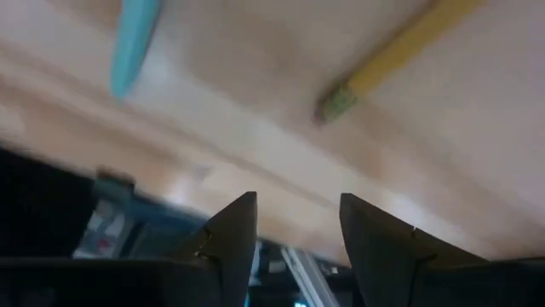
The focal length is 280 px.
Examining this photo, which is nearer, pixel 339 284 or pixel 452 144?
pixel 452 144

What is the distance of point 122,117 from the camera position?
0.133 meters

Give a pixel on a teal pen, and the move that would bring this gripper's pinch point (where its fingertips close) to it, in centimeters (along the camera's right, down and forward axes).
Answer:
(133, 43), offset (-5.6, -5.5, -2.0)

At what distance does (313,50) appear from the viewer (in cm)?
8.9

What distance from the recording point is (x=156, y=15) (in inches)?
3.33

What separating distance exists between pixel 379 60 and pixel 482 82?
36 millimetres

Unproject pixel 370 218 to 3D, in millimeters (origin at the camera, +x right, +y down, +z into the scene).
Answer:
(29, 19, 81)

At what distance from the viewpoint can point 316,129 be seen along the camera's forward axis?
0.121 metres

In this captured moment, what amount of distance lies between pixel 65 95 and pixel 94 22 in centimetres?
5.2

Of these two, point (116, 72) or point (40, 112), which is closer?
point (116, 72)

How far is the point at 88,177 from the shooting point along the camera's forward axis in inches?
7.92

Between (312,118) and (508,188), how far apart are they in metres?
0.109

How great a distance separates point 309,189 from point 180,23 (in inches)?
4.51

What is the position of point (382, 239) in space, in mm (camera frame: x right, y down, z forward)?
(29, 22, 73)

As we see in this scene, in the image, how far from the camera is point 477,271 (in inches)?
1.73

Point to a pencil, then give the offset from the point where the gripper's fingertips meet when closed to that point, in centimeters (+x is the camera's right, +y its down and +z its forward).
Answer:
[396, 55], offset (2.7, -4.9, -2.6)

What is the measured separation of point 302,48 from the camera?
0.289ft

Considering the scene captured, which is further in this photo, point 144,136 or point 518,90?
point 144,136

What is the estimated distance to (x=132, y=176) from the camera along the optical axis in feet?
0.621
